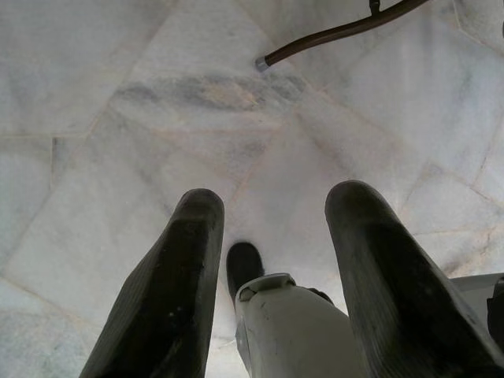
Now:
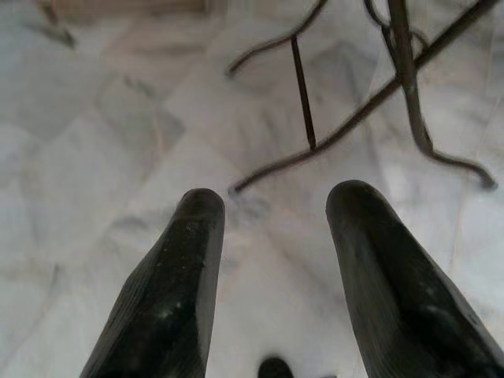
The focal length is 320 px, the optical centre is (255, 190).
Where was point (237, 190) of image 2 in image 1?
[266, 59]
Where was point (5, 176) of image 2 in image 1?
out of view
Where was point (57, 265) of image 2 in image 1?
[55, 138]
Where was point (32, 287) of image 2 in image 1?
[31, 161]
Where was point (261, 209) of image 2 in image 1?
[292, 87]
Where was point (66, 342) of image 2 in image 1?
[82, 219]
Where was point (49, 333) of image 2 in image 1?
[61, 209]
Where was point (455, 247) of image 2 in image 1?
[491, 148]
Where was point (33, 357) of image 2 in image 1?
[50, 232]
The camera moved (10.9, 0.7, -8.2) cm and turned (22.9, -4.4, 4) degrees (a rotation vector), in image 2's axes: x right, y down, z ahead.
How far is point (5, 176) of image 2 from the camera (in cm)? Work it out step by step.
In image 1: out of view, so can't triangulate
Estimated depth ~ 84.9 cm
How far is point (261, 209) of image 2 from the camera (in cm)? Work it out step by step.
In image 1: (292, 87)
Lens distortion: small
Without the rotation = (292, 87) rotated by (-22.9, 4.4, -4) degrees = (313, 215)
Parallax in x = 313 - 261 = 52 px
Pixels from centre = 313 - 255 = 58 px
Depth = (focal length * move right - pixels from centre * move ahead) / parallax = (320 * 10.9 - 58 * (-8.2)) / 52 = (3488 - (-475.6)) / 52 = 3963.6 / 52 = 76.2 cm
